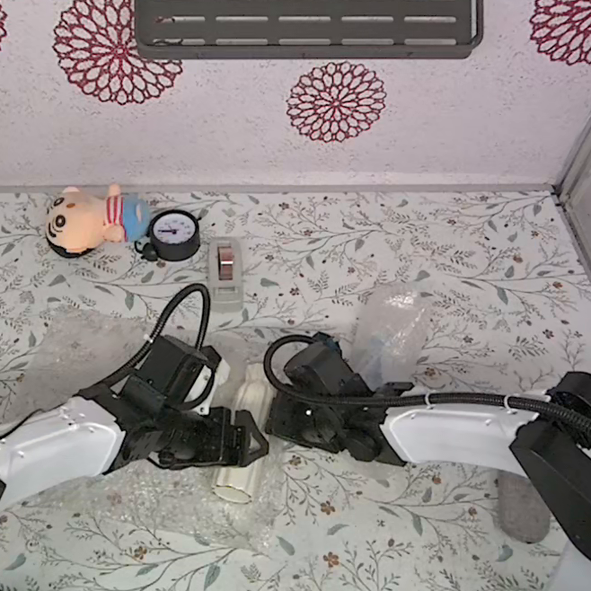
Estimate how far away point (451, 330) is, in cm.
104.6
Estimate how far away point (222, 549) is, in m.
0.840
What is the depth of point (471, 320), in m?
1.062
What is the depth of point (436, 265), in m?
1.131
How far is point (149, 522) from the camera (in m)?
0.860
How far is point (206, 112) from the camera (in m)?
1.160
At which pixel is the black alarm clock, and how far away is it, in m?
(172, 234), 1.140 m
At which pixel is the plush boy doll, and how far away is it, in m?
(76, 224), 1.083 m
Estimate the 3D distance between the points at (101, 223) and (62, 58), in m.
0.270
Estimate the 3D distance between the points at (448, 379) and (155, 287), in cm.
47.7
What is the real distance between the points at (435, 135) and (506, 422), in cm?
76.0
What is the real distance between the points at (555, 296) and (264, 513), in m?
0.596
